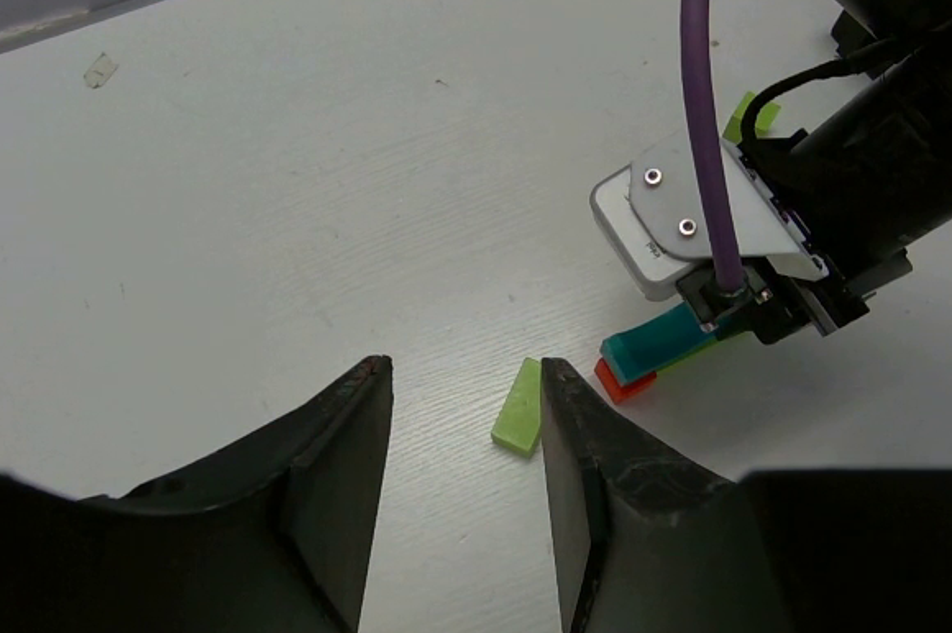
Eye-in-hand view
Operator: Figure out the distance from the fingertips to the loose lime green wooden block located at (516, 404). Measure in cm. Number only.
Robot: 22.3
